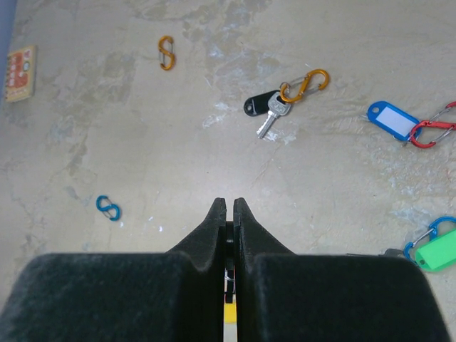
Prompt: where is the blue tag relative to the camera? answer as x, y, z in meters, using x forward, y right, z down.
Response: (0.251, 0.144, -0.050)

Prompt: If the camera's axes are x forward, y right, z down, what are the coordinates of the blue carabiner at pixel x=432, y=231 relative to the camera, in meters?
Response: (0.230, 0.166, 0.047)

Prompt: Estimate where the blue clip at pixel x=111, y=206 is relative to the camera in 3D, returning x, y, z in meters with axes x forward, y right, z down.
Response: (0.401, -0.175, 0.046)

